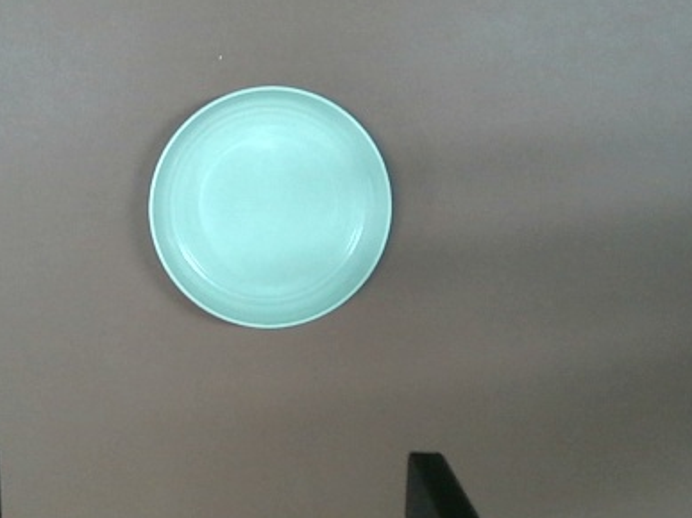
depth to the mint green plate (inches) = 21.0
